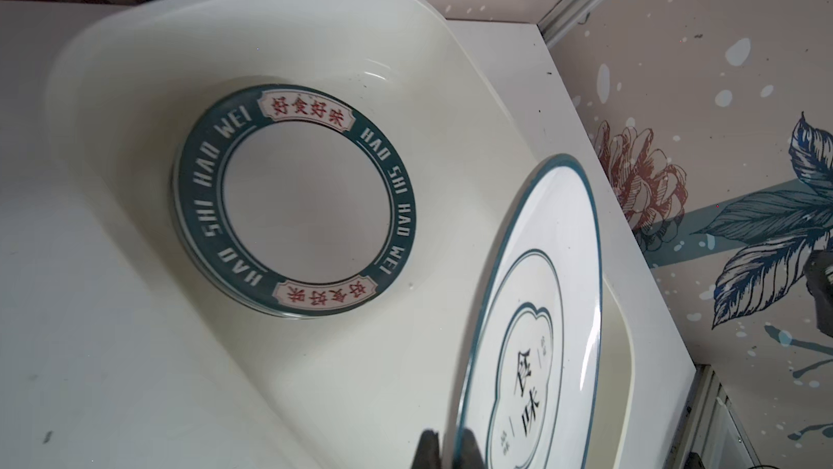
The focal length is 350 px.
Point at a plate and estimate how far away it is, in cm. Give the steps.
Pixel: (294, 201)
Edges: (172, 200), (414, 200)
Size in the image = 414 - 172 = 242 px
Physical size: about 18.4 cm
Distance from the camera = focal length * physical size / size in the image = 350 * 18.4 / 242 = 26.6 cm
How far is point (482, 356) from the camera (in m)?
0.12
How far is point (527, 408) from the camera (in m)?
0.15
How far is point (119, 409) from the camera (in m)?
0.20
